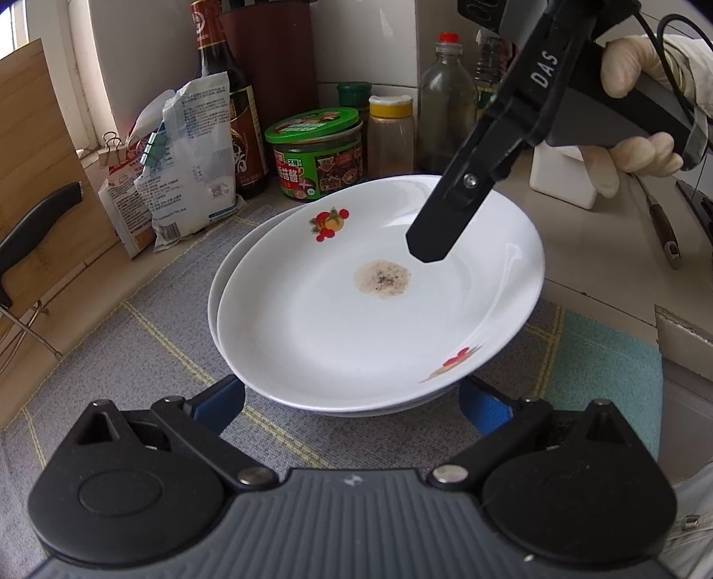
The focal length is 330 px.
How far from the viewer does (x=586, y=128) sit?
12.0cm

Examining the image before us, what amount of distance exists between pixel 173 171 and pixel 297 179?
0.128 meters

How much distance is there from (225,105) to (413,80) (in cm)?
21.3

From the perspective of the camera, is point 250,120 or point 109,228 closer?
point 109,228

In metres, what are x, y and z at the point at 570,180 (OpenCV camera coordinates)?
(0.248, -0.135, 0.302)

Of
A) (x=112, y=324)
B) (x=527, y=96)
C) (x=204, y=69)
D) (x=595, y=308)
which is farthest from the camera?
(x=204, y=69)

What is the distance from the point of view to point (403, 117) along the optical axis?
0.315 m

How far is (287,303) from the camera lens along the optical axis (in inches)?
7.44

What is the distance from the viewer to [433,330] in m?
0.163

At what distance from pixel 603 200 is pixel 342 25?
406 mm

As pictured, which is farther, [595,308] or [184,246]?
[184,246]

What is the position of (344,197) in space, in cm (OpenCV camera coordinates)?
(-0.6, -7.1, 22.8)

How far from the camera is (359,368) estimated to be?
0.161 m

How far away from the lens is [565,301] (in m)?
0.220

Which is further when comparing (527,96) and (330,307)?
(330,307)

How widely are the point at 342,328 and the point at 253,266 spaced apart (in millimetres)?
67

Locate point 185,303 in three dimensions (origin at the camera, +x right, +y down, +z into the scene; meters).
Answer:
(-0.136, 0.003, 0.245)

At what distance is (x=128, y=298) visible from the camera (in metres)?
0.255

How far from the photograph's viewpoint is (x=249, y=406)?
0.592 ft

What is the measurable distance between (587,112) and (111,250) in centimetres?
45.9

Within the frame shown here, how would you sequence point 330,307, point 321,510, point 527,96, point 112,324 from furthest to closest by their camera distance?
point 112,324 > point 330,307 > point 527,96 > point 321,510

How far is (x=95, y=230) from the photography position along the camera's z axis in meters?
0.228

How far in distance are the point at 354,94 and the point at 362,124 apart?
0.180ft
